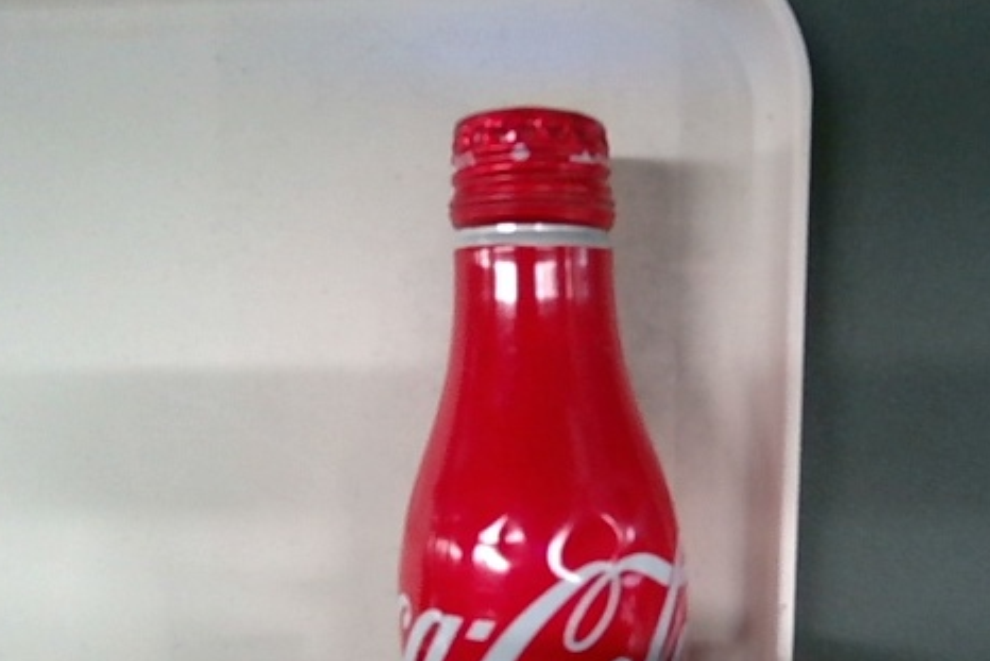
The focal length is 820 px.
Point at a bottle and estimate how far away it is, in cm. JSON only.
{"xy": [542, 604], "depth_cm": 12.4}
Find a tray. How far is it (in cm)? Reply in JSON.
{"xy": [179, 137], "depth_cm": 18.3}
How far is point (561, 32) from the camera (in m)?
0.17
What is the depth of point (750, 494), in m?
0.18
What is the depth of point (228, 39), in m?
0.18
